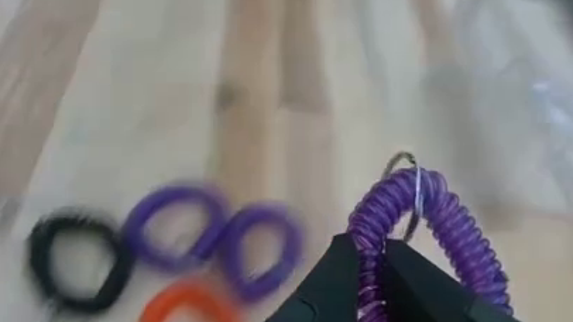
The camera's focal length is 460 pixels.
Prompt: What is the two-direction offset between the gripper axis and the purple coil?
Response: right by 0.2 inches and up by 0.4 inches

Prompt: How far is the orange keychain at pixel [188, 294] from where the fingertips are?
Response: 5.5 inches

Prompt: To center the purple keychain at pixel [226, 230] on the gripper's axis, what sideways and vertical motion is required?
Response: left by 2.5 inches and down by 2.2 inches

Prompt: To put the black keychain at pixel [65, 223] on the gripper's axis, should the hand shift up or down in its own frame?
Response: down

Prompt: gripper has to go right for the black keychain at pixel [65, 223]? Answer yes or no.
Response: no

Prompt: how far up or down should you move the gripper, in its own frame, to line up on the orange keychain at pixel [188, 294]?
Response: down by 3.0 inches

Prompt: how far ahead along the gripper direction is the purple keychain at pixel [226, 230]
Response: 4.8 inches

